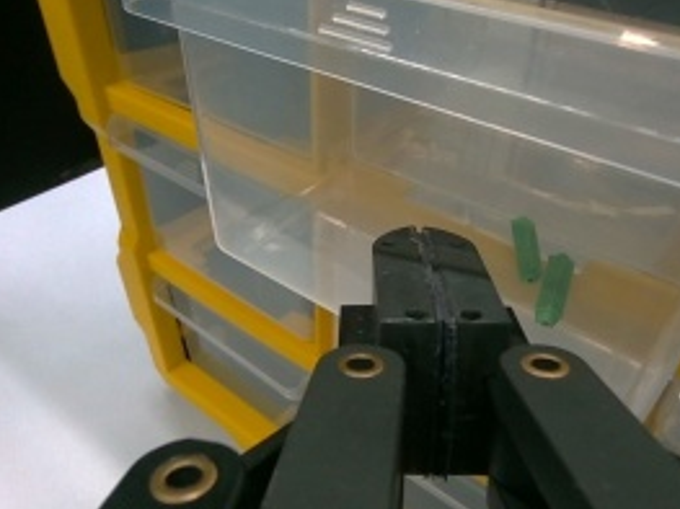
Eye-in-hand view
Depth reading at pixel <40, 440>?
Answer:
~14.0 inches
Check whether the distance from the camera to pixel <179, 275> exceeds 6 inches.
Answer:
yes
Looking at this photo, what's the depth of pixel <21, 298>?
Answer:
~17.8 inches
